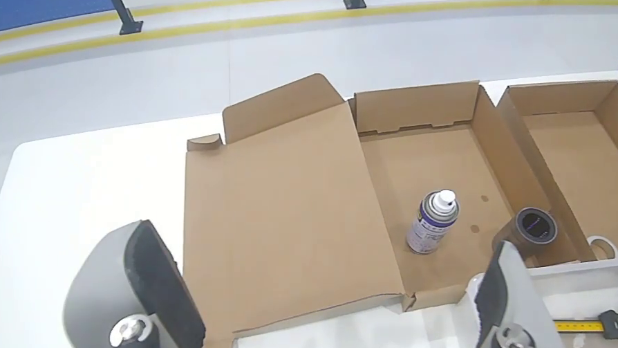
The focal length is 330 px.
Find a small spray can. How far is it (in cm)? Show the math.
Pixel: (436, 214)
Edges: (418, 213), (448, 229)
Size in pixels = √((448 - 418)² + (229 - 213)²) = 34 px
Real size ≈ 3.9 cm
Depth = focal length · real size / size in pixels = 330 · 3.9 / 34 = 37.9 cm
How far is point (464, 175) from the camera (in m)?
0.515
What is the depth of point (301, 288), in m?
0.394
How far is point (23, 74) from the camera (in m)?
1.837
